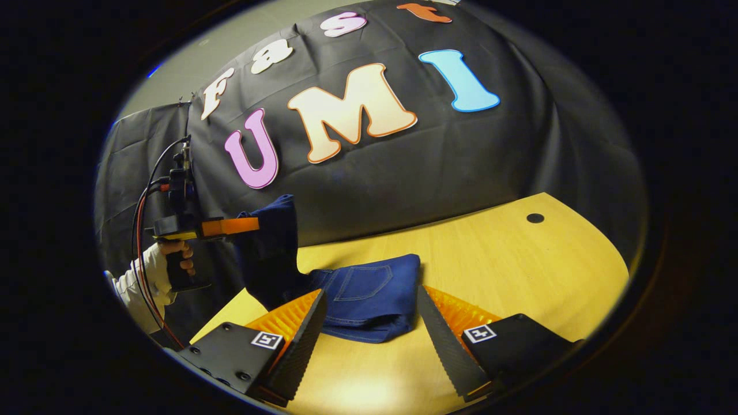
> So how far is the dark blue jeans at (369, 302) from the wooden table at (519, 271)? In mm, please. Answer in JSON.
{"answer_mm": 292}
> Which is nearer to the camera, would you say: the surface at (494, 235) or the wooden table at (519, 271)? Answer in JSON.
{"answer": "wooden table at (519, 271)"}
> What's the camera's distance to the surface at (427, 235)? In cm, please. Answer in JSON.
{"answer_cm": 51.2}
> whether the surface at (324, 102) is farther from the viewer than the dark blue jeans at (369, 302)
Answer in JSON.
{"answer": true}
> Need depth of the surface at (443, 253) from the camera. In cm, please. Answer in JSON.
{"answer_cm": 40.9}
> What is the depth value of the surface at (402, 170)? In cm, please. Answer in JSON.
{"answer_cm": 50.7}
